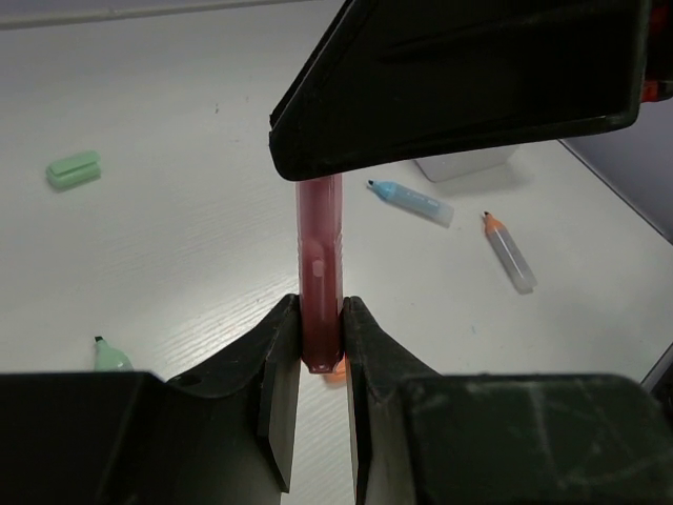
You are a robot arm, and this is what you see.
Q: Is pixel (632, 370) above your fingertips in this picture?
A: No.
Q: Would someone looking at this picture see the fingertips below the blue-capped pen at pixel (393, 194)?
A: Yes.
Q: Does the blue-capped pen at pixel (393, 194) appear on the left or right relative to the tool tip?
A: Right.
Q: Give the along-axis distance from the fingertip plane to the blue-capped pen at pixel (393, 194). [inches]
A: 10 inches.
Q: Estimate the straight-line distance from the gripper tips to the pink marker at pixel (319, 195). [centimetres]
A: 5 centimetres.
